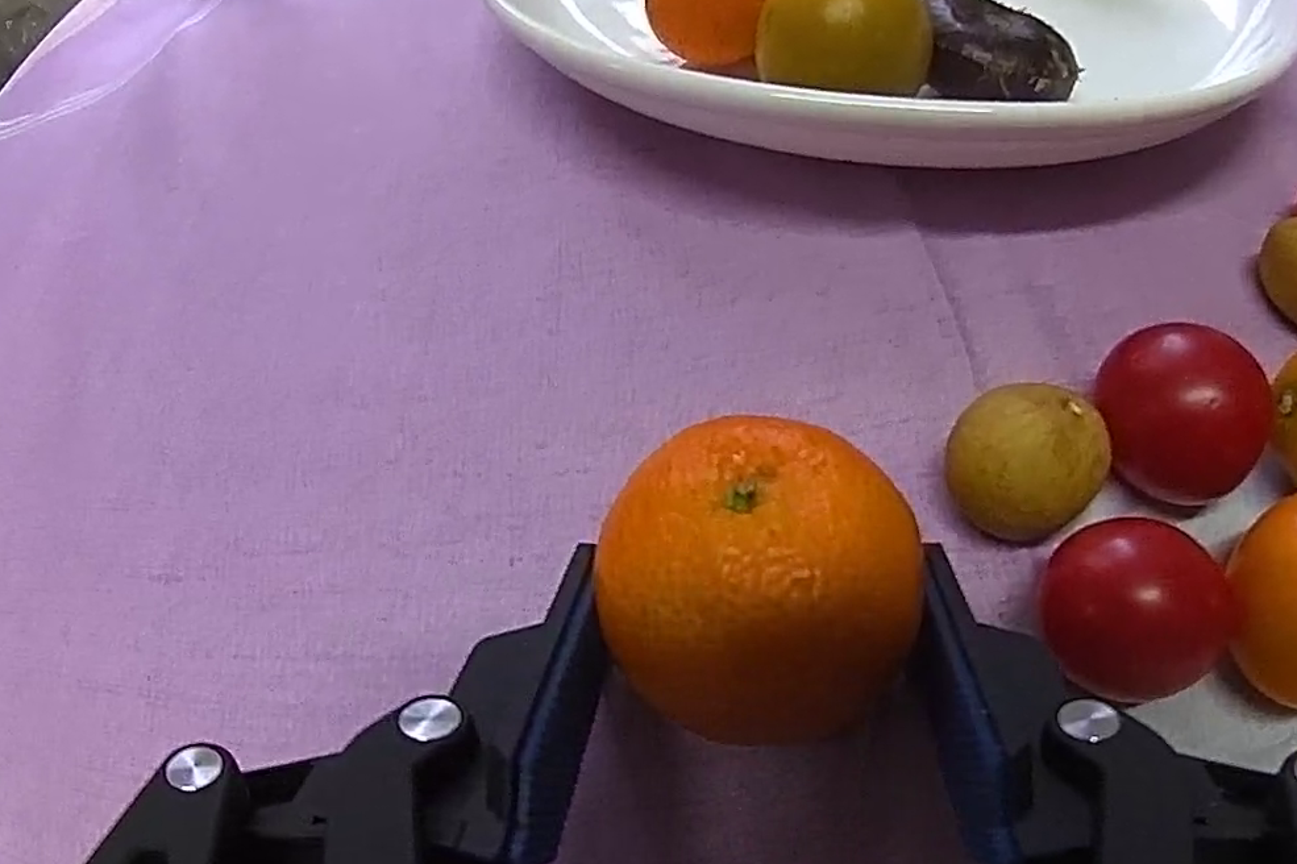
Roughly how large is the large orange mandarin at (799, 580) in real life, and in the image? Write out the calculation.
Actual size ≈ 4.2 cm
Edges: (594, 580), (923, 580)
Apparent size = 923 - 594 = 329 px
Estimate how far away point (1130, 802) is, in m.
0.06
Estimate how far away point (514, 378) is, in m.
0.15
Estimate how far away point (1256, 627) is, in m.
0.10
